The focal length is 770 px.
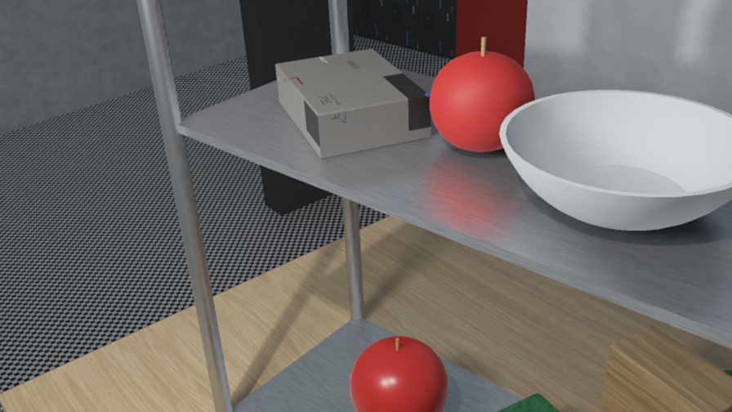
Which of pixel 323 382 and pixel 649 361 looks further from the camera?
pixel 323 382

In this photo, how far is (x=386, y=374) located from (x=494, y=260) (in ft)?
0.95

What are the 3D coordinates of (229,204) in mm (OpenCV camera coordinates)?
(-513, -5, 2885)

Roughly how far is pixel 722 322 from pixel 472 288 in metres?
0.48

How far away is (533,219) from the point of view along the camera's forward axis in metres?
0.38

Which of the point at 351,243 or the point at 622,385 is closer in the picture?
the point at 622,385

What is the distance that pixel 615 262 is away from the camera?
1.117 feet

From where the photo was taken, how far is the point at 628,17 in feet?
2.78

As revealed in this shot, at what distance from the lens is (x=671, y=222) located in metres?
0.34

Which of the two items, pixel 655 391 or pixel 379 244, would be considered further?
pixel 379 244

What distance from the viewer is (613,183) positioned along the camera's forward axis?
1.299 feet

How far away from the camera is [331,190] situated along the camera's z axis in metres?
0.42

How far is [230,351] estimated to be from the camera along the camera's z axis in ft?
2.33

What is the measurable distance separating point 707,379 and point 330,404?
29.2 cm

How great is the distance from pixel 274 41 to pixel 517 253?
2251 millimetres

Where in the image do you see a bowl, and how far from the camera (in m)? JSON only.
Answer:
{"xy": [623, 156], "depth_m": 0.415}

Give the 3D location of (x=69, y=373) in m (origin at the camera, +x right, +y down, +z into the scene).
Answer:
(-0.268, 0.151, 0.693)

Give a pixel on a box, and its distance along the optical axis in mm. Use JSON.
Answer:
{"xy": [352, 102], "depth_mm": 445}

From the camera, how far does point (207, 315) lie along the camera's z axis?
0.57 m
